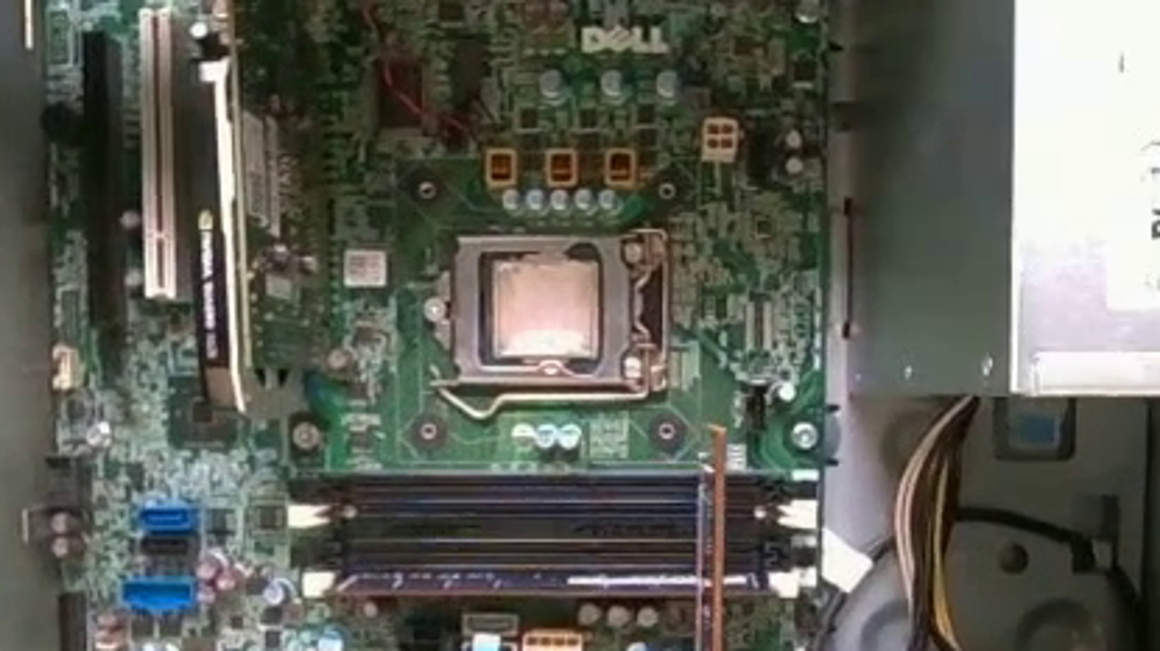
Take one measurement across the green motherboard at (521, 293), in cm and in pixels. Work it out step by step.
Actual size ≈ 24.4 cm
Edges: (55, 291), (827, 295)
Size in the image = √((827 − 55)² + (295 − 291)²) = 772 px
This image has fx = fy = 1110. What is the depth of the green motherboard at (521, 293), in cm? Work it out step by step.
Distance from the camera = focal length × actual size / size in the image = 1110 × 24.4 / 772 = 35.1 cm
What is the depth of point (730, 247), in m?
0.347
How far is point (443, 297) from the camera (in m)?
0.346
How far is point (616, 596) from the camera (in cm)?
34.4
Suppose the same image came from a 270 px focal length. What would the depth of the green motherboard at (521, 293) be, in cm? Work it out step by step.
Distance from the camera = focal length × actual size / size in the image = 270 × 24.4 / 772 = 8.5 cm
